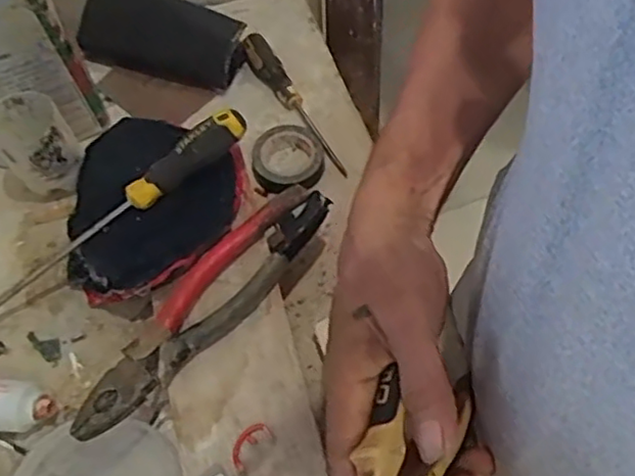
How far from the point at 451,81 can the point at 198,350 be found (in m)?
0.26

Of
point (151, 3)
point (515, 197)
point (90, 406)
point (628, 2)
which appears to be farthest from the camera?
point (151, 3)

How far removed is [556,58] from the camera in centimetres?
25.1

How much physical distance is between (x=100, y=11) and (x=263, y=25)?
0.514 feet

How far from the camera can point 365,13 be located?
83.6 centimetres

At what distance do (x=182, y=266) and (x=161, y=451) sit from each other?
134 mm

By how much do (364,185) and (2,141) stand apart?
0.37 metres

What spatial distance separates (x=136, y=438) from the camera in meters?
0.49

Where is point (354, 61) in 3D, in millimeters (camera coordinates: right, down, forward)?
(52, -241, 884)

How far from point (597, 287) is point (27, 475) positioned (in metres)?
0.42

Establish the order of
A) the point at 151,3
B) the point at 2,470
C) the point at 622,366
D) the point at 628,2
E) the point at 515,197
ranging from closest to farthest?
1. the point at 628,2
2. the point at 622,366
3. the point at 515,197
4. the point at 2,470
5. the point at 151,3

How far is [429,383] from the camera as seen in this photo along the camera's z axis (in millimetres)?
312

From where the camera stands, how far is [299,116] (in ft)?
2.09

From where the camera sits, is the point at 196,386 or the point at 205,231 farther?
the point at 205,231

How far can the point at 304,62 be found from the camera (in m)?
0.68

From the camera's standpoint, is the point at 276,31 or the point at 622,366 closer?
the point at 622,366

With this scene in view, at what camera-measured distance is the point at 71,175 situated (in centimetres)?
59.3

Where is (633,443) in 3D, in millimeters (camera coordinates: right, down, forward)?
(127, 83, 250)

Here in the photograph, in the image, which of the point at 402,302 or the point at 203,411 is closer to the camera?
the point at 402,302

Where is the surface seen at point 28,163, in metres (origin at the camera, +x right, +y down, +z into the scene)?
(-0.232, -0.061, 0.567)

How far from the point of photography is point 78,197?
0.59 m

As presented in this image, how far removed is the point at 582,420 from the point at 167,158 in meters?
0.36

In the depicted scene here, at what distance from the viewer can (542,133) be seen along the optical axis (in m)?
0.27
